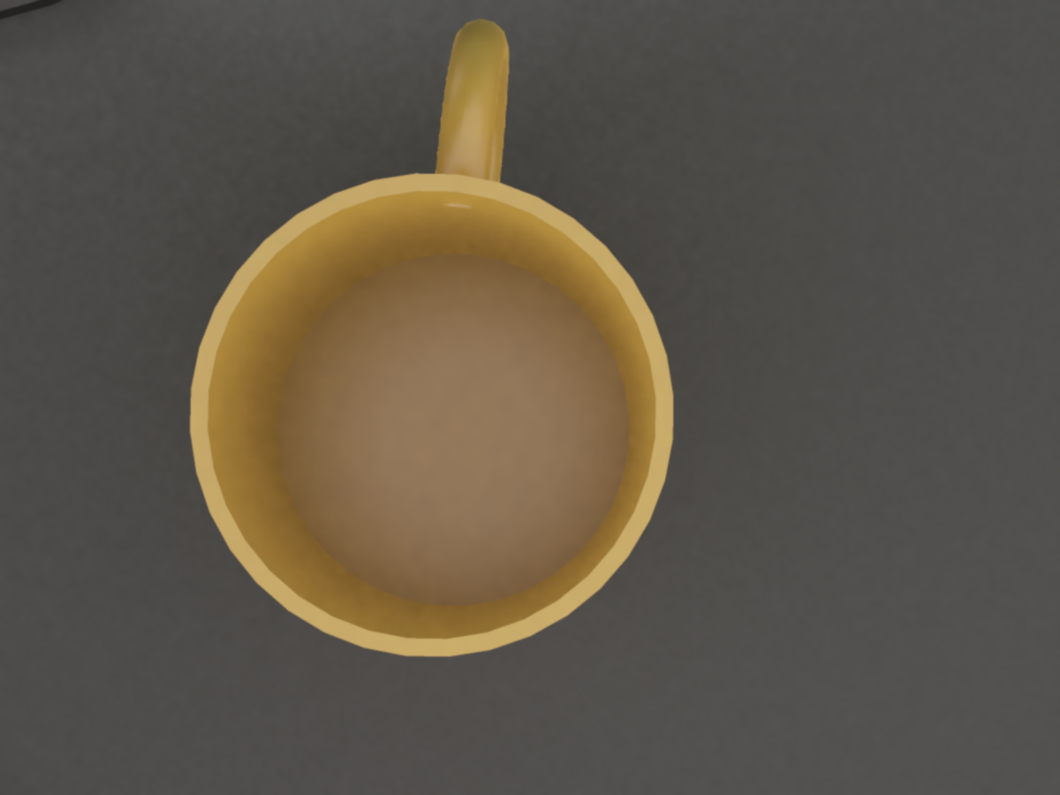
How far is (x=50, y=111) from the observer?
1.453 ft

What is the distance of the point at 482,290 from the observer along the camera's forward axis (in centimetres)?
43.7

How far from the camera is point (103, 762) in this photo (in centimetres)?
43.7

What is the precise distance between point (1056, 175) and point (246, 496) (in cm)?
19.7

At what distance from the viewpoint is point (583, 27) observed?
1.455 ft

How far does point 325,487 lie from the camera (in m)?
0.435

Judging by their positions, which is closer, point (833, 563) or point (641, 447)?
point (641, 447)

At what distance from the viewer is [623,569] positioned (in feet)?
1.438

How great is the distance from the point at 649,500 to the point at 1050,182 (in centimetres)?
15.4

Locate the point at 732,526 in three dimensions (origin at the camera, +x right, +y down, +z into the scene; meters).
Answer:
(0.045, 0.028, 0.439)

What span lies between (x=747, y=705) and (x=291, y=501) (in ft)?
0.361

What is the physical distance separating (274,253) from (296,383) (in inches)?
3.77

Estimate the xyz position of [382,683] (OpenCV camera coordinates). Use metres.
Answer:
(-0.032, 0.063, 0.437)

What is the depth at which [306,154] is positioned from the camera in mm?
442

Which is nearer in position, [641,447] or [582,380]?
[641,447]

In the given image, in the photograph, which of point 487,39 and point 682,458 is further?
point 682,458

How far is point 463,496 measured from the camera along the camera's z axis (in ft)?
1.427

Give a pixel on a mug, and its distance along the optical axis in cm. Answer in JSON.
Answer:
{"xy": [434, 399], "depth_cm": 43.6}
